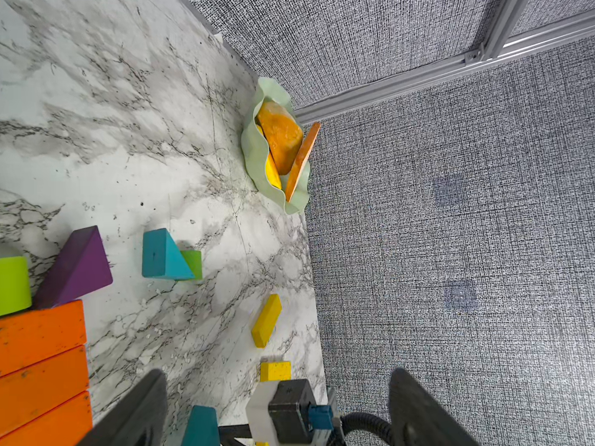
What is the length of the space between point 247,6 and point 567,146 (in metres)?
0.674

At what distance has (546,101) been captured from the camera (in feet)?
2.093

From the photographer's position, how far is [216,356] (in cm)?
32.5

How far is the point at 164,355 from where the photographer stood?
0.254m

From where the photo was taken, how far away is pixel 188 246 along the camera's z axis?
0.995 feet

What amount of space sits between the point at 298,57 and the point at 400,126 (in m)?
0.304

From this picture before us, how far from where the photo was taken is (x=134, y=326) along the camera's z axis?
9.01 inches

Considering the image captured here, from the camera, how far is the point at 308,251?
29.99 inches

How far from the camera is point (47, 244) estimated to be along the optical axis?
0.174m

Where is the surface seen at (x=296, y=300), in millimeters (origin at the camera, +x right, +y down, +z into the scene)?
(-5, 156, 609)

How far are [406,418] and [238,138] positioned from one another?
43.1 cm

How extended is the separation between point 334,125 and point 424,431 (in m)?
0.763

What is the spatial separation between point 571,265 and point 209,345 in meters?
0.712

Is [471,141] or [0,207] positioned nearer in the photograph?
[0,207]

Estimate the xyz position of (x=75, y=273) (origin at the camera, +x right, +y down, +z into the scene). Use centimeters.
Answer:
(-14.0, 3.0, 16.4)

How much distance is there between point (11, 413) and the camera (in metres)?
0.137

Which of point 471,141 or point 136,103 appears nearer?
point 136,103

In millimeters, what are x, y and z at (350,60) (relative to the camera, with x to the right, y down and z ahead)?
(112, -328, 618)

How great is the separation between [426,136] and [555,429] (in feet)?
2.046

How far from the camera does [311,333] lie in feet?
2.193

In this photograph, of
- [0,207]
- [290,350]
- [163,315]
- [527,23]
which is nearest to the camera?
[0,207]

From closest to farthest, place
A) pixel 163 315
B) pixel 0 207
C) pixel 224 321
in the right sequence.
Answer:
pixel 0 207, pixel 163 315, pixel 224 321

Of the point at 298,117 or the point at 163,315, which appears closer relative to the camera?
the point at 163,315
